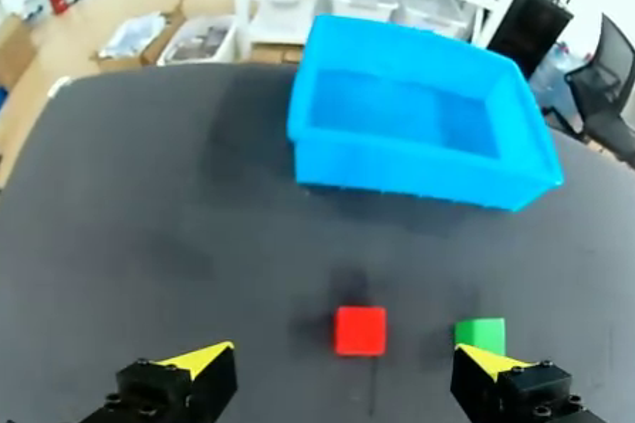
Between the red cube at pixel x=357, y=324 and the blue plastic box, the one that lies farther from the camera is the blue plastic box.
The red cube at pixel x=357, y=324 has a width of 3.2 cm.
